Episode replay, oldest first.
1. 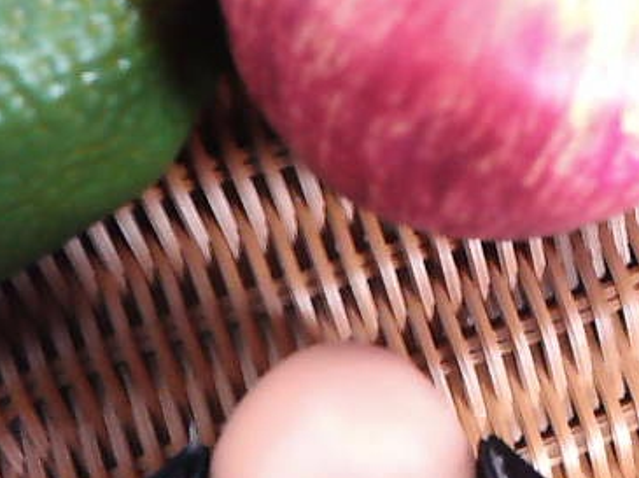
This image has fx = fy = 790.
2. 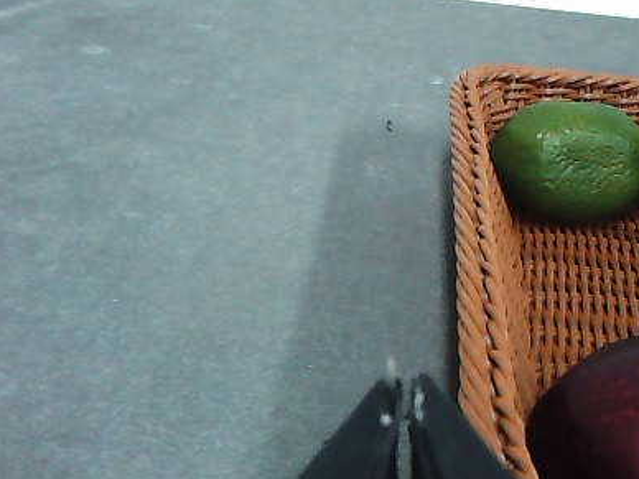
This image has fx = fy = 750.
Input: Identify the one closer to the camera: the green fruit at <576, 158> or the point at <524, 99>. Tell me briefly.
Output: Should be the green fruit at <576, 158>.
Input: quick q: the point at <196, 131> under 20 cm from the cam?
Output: No
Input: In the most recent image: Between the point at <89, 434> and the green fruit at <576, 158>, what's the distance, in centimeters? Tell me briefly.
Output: About 22.6 cm, straight-line.
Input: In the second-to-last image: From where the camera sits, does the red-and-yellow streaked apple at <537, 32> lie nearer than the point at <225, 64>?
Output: Yes
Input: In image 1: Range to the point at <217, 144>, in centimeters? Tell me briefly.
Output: It's roughly 13.9 cm from the lens.
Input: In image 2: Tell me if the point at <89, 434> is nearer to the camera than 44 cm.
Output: Yes
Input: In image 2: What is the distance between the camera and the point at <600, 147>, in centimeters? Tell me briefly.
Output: Maybe 32.9 cm.
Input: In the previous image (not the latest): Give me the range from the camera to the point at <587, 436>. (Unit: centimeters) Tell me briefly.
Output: Estimated at 14.3 cm.
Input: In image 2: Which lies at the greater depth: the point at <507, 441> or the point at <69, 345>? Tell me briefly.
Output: Farther: the point at <69, 345>
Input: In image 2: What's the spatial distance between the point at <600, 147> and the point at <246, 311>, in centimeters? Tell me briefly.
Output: Just about 17.4 cm.
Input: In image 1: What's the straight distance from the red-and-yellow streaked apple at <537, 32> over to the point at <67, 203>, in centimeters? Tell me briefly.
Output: approx 6.5 cm
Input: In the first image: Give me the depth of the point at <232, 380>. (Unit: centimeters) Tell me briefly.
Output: Looks like 14.2 cm.
